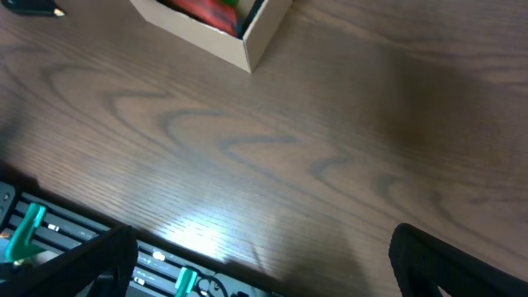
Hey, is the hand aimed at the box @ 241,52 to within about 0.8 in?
No
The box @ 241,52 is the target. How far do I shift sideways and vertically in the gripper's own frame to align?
It's 28 mm to the left and 40 mm up in the gripper's frame.
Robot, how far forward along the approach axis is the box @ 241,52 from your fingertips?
289 mm ahead.
